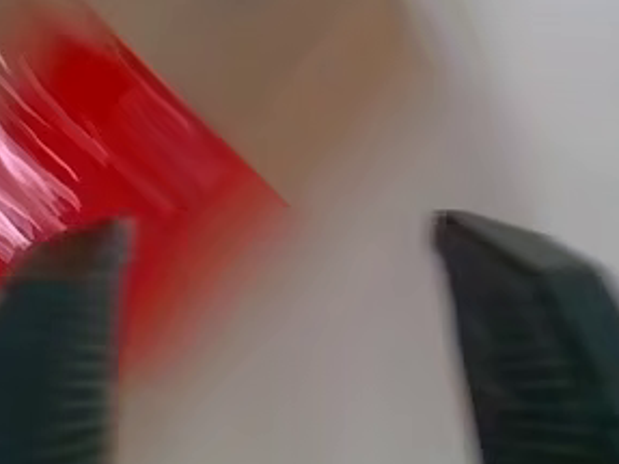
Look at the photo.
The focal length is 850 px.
1. Which one is closer up, pixel (458,257) or pixel (561,309)?
pixel (561,309)
2. Okay, pixel (570,296) versus pixel (454,257): which one's closer to the camera?
pixel (570,296)
3. i need the depth for pixel (576,421)
Measure in mm. No need to be exact. Digits only.
68
4. I'd like the distance from the camera to pixel (39,318). Measure in mm. No need to be exact. Digits only.
69
